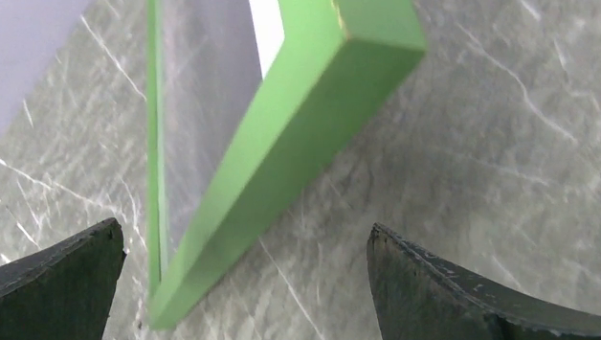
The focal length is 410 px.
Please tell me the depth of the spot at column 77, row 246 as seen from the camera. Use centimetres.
10.7 centimetres
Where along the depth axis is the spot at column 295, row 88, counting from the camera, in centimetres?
9.3 centimetres
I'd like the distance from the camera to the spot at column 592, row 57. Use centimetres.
30.5 centimetres
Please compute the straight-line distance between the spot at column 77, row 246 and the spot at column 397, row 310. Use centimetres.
9.1 centimetres
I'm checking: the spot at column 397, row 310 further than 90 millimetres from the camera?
Yes
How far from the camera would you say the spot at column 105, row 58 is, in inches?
20.7 inches
